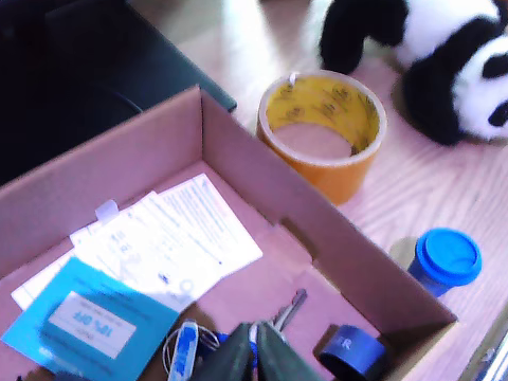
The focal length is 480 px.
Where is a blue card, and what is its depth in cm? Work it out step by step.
Pixel: (87, 323)
Edges: (38, 296), (148, 362)
Size in pixels = √((148 - 38)² + (362 - 296)²) = 128 px
Physical size ≈ 7.8 cm
Depth = focal length × physical size / size in pixels = 480 × 7.8 / 128 = 29.2 cm
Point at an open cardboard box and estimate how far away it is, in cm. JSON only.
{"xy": [336, 238], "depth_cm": 27.1}
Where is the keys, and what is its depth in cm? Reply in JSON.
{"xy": [186, 350], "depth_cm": 25.8}
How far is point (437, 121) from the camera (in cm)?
36.5
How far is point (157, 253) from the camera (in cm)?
30.2
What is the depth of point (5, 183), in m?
0.320
